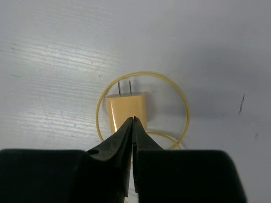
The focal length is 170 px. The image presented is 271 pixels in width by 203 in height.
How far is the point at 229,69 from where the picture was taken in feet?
0.629

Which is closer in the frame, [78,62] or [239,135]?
[78,62]

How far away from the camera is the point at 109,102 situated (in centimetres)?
18.4

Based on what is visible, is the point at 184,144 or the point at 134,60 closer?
the point at 134,60

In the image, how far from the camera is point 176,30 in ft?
0.598

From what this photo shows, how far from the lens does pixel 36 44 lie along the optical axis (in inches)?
7.31

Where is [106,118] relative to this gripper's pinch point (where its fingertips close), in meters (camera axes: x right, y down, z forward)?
(-0.035, 0.004, 0.056)

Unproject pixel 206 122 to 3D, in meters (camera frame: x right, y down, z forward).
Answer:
(0.084, 0.028, 0.207)

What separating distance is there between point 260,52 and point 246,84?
0.124 ft

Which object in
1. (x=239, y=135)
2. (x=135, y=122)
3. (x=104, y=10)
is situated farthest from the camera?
(x=239, y=135)

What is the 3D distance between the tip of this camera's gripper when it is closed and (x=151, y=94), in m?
0.059

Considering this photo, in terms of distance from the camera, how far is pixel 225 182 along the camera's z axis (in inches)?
1.18

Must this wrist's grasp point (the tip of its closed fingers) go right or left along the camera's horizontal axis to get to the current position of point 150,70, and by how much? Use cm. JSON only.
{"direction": "right", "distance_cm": 1.9}

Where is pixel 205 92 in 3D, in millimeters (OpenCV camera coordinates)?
(80, -9, 198)

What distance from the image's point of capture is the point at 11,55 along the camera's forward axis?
0.619 feet

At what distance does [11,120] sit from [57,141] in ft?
0.203

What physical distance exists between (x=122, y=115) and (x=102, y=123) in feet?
0.134

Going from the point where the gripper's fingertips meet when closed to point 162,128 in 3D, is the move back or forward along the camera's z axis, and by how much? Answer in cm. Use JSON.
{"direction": "forward", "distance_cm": 5.9}

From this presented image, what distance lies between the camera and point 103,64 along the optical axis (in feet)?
0.627

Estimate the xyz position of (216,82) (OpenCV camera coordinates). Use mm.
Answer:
(92, -22, 195)

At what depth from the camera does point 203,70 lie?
0.192m

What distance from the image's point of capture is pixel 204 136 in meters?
0.211

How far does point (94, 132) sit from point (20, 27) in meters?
0.145

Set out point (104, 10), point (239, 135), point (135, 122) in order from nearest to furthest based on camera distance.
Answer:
1. point (135, 122)
2. point (104, 10)
3. point (239, 135)

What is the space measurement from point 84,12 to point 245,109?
0.720 ft

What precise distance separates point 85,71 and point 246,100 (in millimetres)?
196
